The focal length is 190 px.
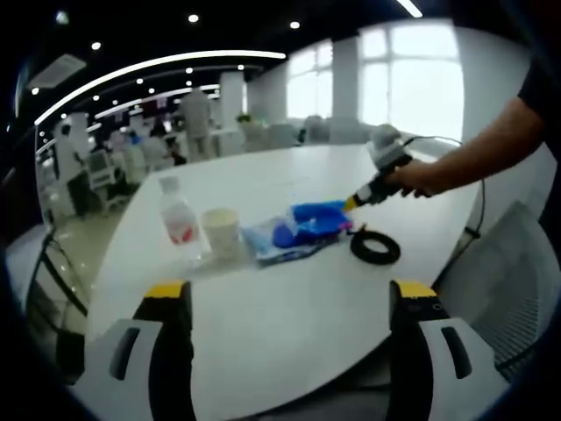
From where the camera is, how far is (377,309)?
0.750 ft

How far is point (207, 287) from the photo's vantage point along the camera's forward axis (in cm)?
27.2

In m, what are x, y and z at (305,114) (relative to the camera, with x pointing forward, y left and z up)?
(3.848, -0.415, 2.086)

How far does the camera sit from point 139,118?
220.9cm

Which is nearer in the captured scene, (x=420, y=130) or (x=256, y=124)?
(x=420, y=130)

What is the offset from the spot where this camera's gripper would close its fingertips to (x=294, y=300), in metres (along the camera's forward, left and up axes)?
(0.134, -0.014, -0.092)

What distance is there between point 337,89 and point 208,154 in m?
2.509

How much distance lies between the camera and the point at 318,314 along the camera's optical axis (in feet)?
0.765

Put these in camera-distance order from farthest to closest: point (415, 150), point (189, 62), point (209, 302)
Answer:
point (189, 62) → point (415, 150) → point (209, 302)

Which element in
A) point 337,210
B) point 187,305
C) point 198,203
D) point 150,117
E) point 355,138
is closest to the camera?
point 187,305

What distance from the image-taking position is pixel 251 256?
0.346 meters

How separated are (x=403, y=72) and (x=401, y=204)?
102.62 inches

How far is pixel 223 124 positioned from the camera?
5.060 metres

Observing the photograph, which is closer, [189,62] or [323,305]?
[323,305]

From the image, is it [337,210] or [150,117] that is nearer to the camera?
[337,210]

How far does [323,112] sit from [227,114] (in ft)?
10.495

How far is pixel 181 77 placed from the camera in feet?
12.921

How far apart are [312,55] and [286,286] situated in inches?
176.86

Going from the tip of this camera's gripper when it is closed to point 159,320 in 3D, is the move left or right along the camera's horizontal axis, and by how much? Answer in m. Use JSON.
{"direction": "left", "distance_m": 0.058}

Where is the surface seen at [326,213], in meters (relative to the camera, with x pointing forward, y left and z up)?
(0.409, -0.088, -0.016)

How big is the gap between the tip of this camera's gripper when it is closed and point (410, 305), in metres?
0.086

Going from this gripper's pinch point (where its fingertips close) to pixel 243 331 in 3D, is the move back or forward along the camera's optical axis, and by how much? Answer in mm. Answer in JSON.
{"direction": "forward", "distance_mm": 81}

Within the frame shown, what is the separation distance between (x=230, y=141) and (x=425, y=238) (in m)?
3.133

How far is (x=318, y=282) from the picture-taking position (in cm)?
28.7

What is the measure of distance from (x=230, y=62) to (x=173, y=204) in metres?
5.722

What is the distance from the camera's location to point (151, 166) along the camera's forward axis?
2.073 m

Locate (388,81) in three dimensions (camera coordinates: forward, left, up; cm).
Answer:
(200.6, -152.3, 187.9)
